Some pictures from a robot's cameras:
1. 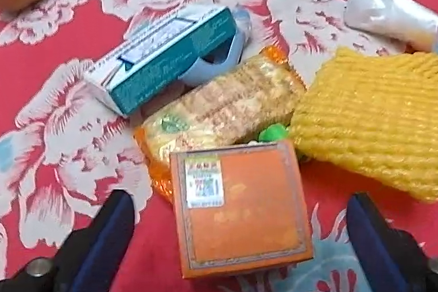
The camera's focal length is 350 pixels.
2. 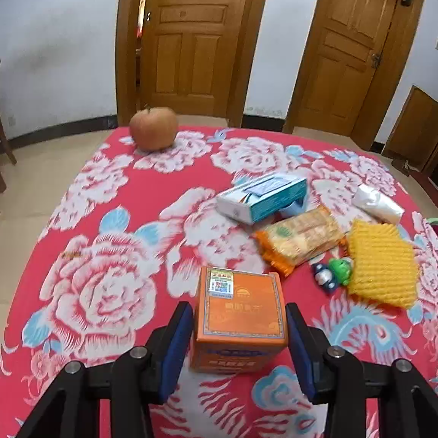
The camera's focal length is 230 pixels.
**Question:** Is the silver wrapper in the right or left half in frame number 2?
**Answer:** Right

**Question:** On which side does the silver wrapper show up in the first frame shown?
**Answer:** Right

